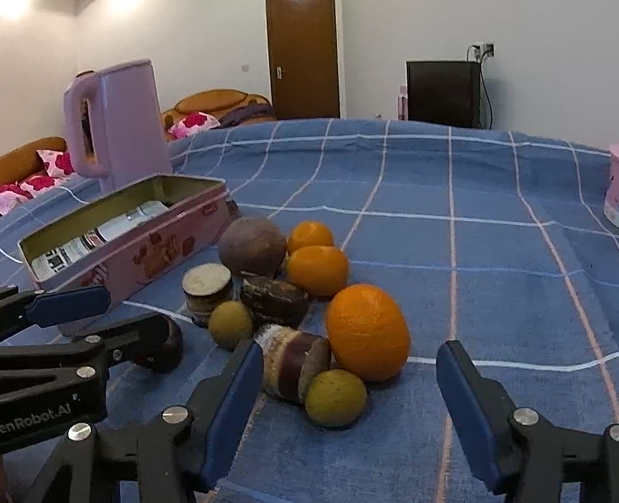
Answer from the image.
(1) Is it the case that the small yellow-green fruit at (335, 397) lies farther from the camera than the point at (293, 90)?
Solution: No
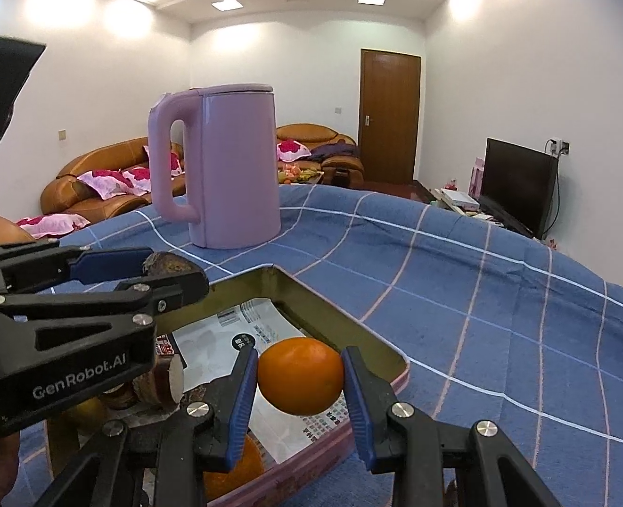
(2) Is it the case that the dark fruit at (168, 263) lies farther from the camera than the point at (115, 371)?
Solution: Yes
